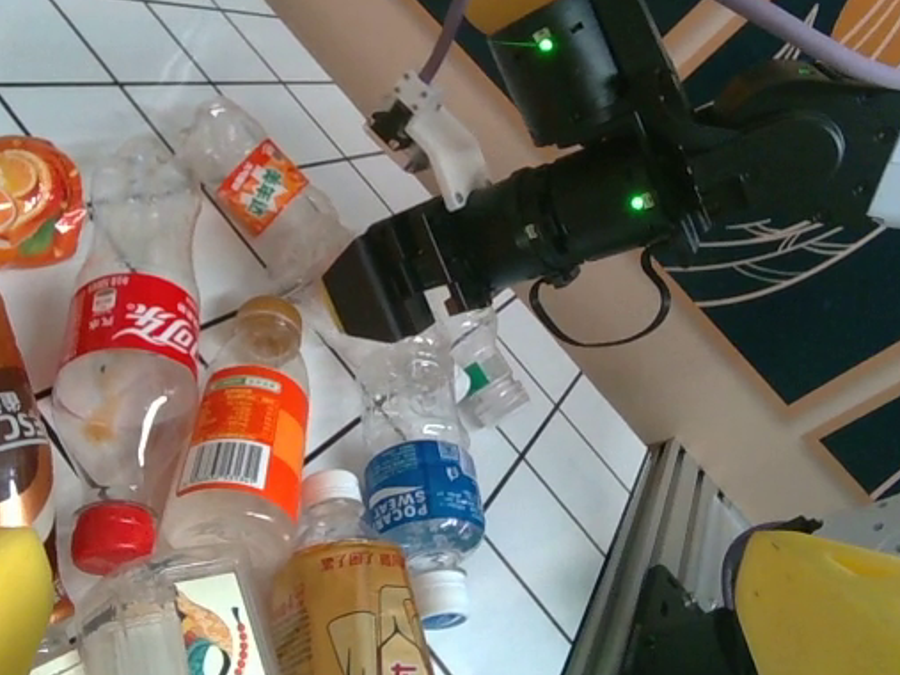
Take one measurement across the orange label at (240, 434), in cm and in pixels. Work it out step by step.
Real size ≈ 5.1 cm
Opposite edges: (196, 425), (304, 448)
Size in the image = √((304 - 196)² + (448 - 425)²) = 110 px
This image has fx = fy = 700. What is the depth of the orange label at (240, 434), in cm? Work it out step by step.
Depth = focal length × real size / size in the image = 700 × 5.1 / 110 = 32.5 cm
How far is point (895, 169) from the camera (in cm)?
27.3
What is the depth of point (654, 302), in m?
0.72
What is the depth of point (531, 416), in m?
0.59
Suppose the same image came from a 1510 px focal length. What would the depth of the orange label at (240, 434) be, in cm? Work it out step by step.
Depth = focal length × real size / size in the image = 1510 × 5.1 / 110 = 70.0 cm
